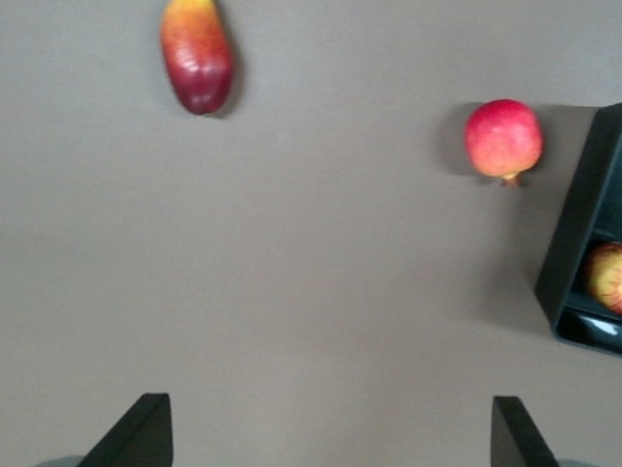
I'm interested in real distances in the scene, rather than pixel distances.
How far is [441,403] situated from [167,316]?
33.9 cm

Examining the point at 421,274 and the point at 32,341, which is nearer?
the point at 421,274

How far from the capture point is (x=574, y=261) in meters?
0.491

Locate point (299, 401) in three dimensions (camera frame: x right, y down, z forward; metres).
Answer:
(-0.012, 0.202, 0.662)

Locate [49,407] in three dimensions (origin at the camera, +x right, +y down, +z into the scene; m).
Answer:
(-0.318, 0.213, 0.704)

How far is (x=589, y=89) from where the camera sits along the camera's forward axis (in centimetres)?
54.2

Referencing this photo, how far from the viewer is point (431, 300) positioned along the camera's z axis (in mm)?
614

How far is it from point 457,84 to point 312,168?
17.9 cm

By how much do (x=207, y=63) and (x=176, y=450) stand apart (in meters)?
0.467

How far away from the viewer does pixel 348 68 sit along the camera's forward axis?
1.871 ft

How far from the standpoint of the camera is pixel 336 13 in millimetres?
560

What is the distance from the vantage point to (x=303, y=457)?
2.223 ft

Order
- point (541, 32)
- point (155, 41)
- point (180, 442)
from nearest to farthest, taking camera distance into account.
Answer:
point (541, 32), point (155, 41), point (180, 442)

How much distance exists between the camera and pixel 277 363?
0.655 metres

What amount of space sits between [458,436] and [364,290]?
0.707ft

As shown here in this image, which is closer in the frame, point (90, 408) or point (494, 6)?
point (494, 6)

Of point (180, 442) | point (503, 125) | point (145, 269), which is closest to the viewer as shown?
point (503, 125)

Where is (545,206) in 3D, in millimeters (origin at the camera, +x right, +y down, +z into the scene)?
(258, -29, 575)

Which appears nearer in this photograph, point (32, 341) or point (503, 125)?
point (503, 125)

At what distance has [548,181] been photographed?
569 mm

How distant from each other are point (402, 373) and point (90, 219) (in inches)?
15.77

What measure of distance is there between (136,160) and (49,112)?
10.8cm

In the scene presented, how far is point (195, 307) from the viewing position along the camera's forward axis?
0.652 metres
